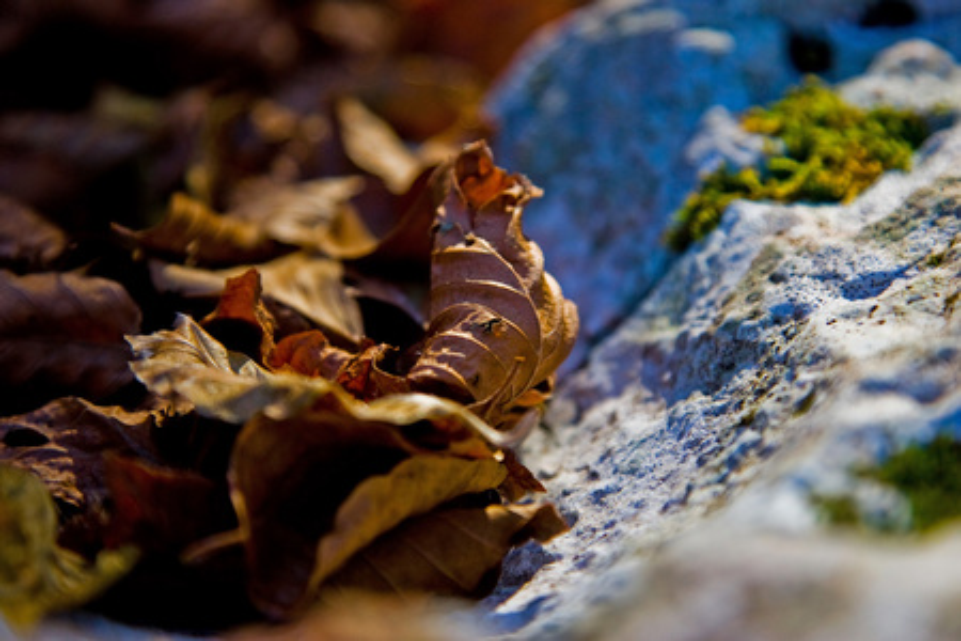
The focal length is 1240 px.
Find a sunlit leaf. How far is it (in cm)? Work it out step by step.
Location: (490, 295)
Opposite edges: (481, 144), (496, 424)
Span in pixels = sqrt((496 - 481)^2 + (424 - 144)^2) = 280 px
Actual span ≈ 5.2 cm
Distance from the camera = focal length * actual span / span in pixels = 1240 * 5.2 / 280 = 23.0 cm
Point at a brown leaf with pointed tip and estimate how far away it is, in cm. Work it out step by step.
Location: (282, 394)
Opposite edges: (137, 360), (509, 436)
Span in pixels = sqrt((509 - 137)^2 + (436 - 360)^2) = 380 px
Actual span ≈ 6.2 cm
Distance from the camera = focal length * actual span / span in pixels = 1240 * 6.2 / 380 = 20.2 cm
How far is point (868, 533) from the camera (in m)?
0.172
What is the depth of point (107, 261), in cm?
27.2
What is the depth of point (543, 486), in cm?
23.9
